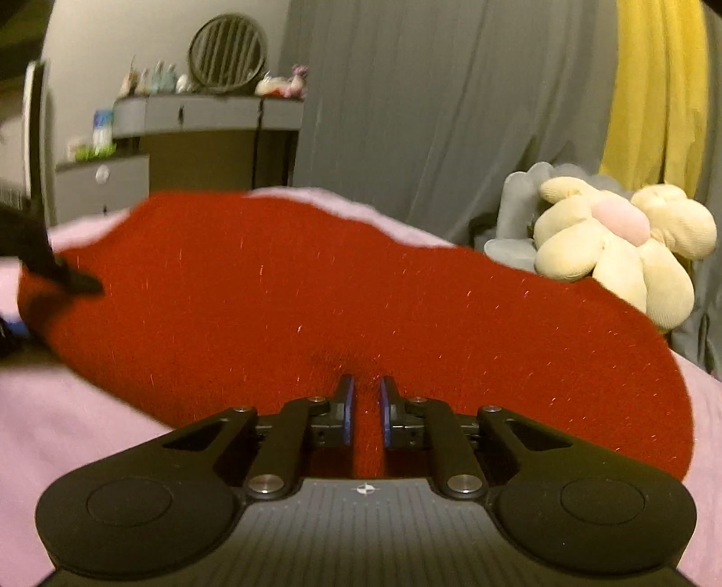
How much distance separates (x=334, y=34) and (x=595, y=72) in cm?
110.5

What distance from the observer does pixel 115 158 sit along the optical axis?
0.89 meters

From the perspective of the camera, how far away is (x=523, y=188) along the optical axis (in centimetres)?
79.7

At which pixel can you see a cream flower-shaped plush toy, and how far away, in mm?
(618, 244), 550 mm

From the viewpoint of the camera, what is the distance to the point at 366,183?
1297mm

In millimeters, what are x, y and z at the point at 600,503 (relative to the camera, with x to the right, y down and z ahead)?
(43, 36, 42)

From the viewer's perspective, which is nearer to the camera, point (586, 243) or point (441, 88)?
point (586, 243)

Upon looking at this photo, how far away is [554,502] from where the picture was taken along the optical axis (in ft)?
0.15

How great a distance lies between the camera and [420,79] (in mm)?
990

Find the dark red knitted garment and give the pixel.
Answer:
(315, 311)

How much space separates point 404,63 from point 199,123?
0.83 metres

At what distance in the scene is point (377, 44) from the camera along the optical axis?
1.04 metres

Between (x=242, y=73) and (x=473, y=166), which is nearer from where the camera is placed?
(x=473, y=166)

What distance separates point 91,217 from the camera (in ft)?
2.99

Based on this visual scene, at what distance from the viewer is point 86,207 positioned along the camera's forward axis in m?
0.88

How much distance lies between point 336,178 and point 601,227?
1096 mm

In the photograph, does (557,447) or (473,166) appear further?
(473,166)

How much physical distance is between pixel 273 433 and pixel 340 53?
1.57 meters

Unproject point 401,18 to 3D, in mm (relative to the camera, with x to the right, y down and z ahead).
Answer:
(136, -1096, 930)
